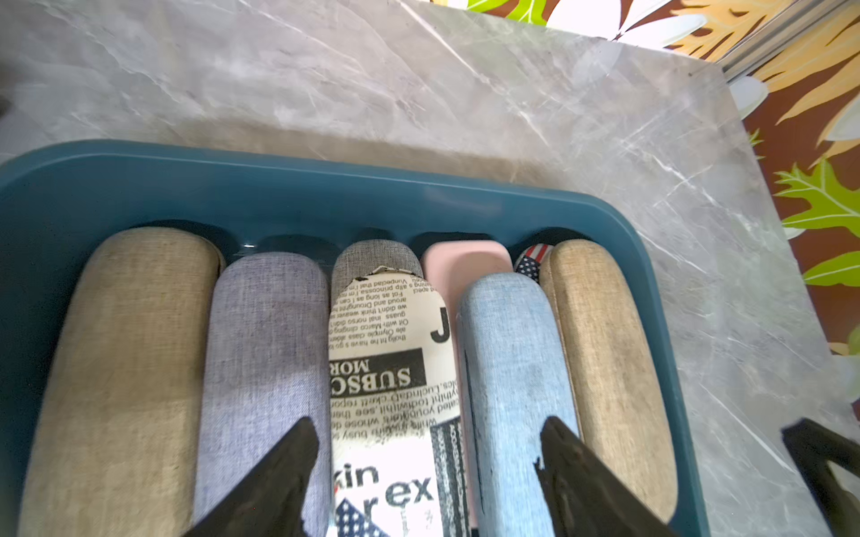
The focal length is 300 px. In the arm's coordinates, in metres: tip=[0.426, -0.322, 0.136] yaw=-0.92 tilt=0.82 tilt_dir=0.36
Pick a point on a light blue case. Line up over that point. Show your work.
Light blue case: at (511, 372)
Where the gripper would land: (399, 416)
Gap right in the picture ~ 0.063 m
Gap up in the picture ~ 0.017 m
Picture right, in the arm's axes = (cos(yaw), sin(yaw)) = (cos(-0.92), sin(-0.92)) = (0.606, -0.796)
Picture up, in the arm's axes = (-sin(yaw), cos(yaw)) = (0.796, 0.606)
Move = gap right * picture right + gap up * picture up = 0.063 * (0.606, -0.796) + 0.017 * (0.796, 0.606) = (0.052, -0.040) m
Target = tip + move = (0.426, -0.322) + (0.052, -0.040) = (0.478, -0.362) m
Length of the move = sqrt(0.052**2 + (-0.040)**2) = 0.066 m
Lined up already (within 0.02 m)? 0.066 >= 0.02, so no
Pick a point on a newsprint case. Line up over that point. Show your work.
Newsprint case: at (391, 372)
Where the gripper would land: (399, 416)
Gap right in the picture ~ -0.004 m
Gap up in the picture ~ 0.017 m
Picture right, in the arm's axes = (cos(yaw), sin(yaw)) = (cos(-0.92), sin(-0.92)) = (0.606, -0.796)
Picture up, in the arm's axes = (-sin(yaw), cos(yaw)) = (0.796, 0.606)
Move = gap right * picture right + gap up * picture up = -0.004 * (0.606, -0.796) + 0.017 * (0.796, 0.606) = (0.011, 0.013) m
Target = tip + move = (0.426, -0.322) + (0.011, 0.013) = (0.437, -0.309) m
Length of the move = sqrt(0.011**2 + 0.013**2) = 0.017 m
Lined up already (within 0.02 m)? 0.017 < 0.02, so yes
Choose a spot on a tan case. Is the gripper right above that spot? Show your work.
Tan case: at (610, 363)
Where the gripper would land: (399, 416)
Gap right in the picture ~ 0.126 m
Gap up in the picture ~ 0.021 m
Picture right, in the arm's axes = (cos(yaw), sin(yaw)) = (cos(-0.92), sin(-0.92)) = (0.606, -0.796)
Picture up, in the arm's axes = (-sin(yaw), cos(yaw)) = (0.796, 0.606)
Move = gap right * picture right + gap up * picture up = 0.126 * (0.606, -0.796) + 0.021 * (0.796, 0.606) = (0.093, -0.088) m
Target = tip + move = (0.426, -0.322) + (0.093, -0.088) = (0.519, -0.410) m
Length of the move = sqrt(0.093**2 + (-0.088)**2) = 0.128 m
Lined up (within 0.02 m)? 0.128 >= 0.02, so no
